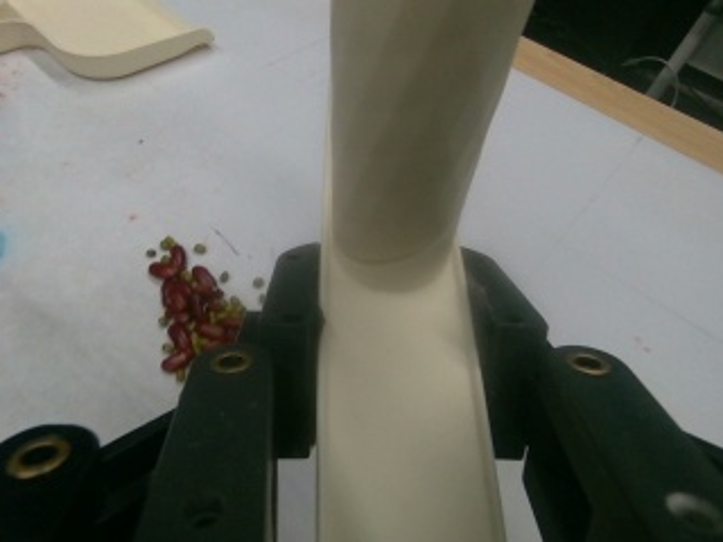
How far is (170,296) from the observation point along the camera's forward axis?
22.7 centimetres

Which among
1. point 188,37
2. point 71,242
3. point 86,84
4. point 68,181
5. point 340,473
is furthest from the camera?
point 188,37

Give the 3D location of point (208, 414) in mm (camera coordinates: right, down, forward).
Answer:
(-19, 18, 61)

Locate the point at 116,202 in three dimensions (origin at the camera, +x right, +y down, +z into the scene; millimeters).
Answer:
(-134, -38, 263)

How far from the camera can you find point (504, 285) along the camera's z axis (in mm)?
92

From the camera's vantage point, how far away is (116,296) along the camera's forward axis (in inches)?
8.97

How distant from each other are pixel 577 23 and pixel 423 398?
6.364 feet

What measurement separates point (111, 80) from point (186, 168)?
105 millimetres

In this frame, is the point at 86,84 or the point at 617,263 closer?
the point at 617,263

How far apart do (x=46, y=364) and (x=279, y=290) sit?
169 millimetres

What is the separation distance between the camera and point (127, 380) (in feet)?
0.671

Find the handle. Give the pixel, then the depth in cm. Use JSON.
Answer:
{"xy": [405, 226], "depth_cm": 8.8}

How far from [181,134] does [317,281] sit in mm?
252

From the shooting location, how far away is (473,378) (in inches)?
3.22

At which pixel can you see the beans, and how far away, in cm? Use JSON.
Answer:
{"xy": [184, 308], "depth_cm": 22.4}

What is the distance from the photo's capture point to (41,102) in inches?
11.95

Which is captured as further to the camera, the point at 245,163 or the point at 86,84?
the point at 86,84

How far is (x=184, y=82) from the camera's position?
33.6 cm

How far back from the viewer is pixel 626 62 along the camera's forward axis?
1586 millimetres
